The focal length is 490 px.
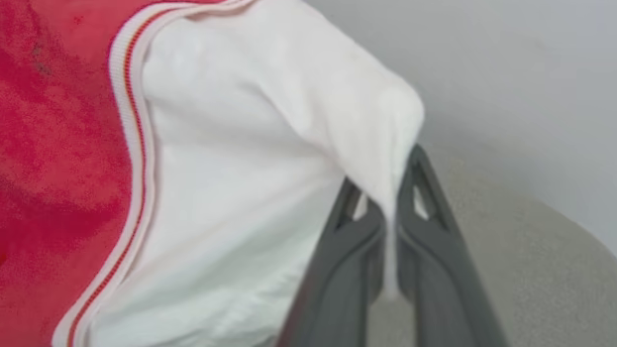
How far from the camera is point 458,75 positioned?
566mm

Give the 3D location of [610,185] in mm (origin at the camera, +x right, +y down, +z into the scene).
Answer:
(399, 19, 589)

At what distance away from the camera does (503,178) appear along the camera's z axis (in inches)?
26.15

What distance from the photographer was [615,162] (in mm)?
556

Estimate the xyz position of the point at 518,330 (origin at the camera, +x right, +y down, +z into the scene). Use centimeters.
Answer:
(17.3, 13.0, 38.8)

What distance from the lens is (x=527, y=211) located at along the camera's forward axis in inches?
18.25

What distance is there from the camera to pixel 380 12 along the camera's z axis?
547mm

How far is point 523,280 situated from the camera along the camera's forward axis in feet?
1.355

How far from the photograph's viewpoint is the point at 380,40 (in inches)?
22.71

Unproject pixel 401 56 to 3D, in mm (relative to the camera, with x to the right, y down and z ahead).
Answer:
(115, -146, 580)

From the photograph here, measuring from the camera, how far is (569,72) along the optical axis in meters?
0.494

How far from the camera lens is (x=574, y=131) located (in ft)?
1.803
